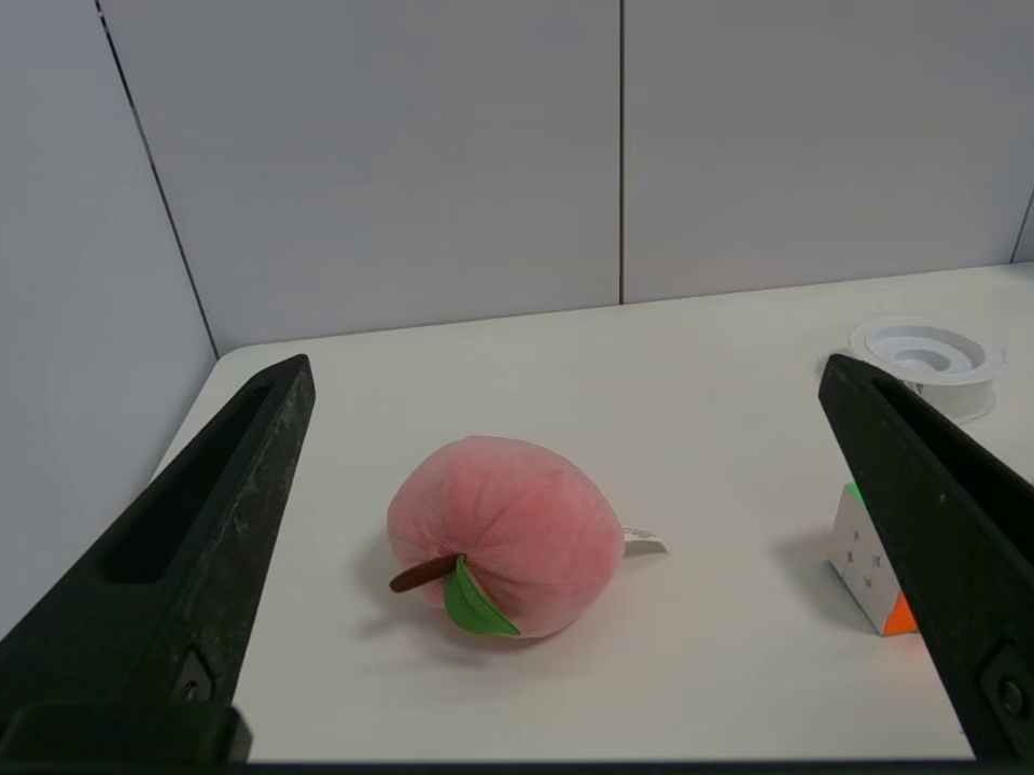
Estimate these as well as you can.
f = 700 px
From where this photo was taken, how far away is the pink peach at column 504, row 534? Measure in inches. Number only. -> 12.8
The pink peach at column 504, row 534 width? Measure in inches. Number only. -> 4.3
